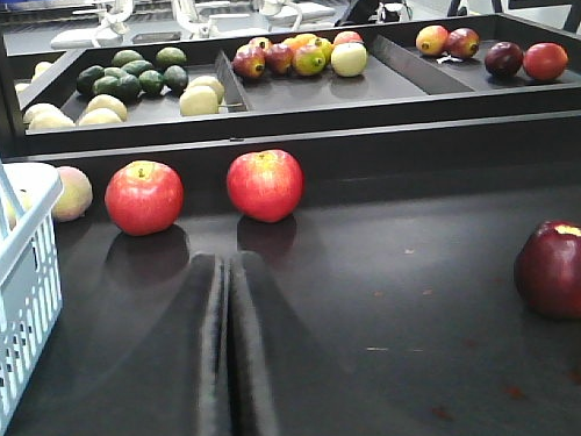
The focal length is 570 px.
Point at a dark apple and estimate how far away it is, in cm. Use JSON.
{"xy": [557, 265], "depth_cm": 49.3}
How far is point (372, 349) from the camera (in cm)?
50.2
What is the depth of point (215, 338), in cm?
8.6
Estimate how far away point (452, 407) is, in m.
0.436
